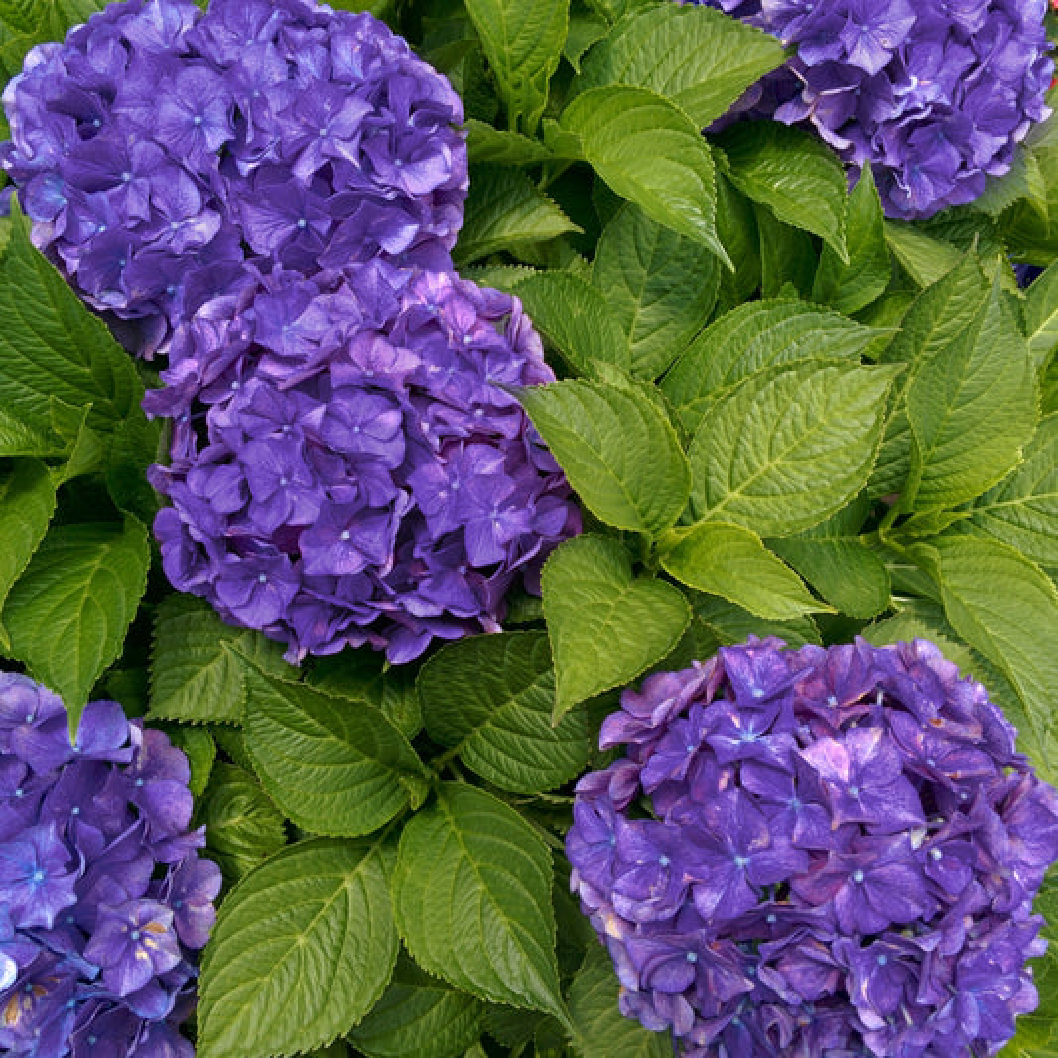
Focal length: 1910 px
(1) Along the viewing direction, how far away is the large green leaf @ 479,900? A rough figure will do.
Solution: 73 centimetres
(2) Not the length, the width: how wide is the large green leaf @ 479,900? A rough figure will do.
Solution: 6 centimetres
